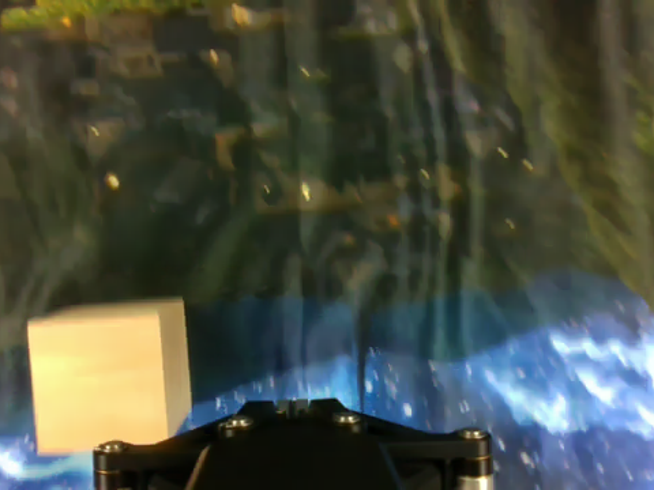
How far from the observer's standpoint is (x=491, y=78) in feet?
1.08

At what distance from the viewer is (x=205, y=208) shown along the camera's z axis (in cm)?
32.4

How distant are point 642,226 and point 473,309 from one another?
0.10 meters

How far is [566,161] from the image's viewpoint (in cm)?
33.2

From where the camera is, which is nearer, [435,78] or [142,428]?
[142,428]

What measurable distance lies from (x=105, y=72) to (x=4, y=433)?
0.20 metres

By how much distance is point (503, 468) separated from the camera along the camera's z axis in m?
0.34

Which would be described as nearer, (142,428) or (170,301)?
(142,428)

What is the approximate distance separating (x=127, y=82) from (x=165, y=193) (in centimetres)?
6.1

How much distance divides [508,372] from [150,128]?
230 millimetres

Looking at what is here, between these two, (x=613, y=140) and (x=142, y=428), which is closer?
(x=142, y=428)

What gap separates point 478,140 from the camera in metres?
0.33

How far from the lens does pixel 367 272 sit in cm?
32.8

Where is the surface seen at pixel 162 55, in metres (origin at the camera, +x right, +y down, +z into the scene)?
(-0.086, -0.100, 0.321)

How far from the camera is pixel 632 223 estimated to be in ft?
1.10

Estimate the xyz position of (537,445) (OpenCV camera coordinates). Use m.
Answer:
(0.112, 0.108, 0.335)

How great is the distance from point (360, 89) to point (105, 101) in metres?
0.13

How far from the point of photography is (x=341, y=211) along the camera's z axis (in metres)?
0.33

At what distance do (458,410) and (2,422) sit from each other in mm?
245

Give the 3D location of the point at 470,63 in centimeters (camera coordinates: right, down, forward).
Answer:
(7.5, -9.5, 32.8)

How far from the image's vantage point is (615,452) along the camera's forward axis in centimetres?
33.7
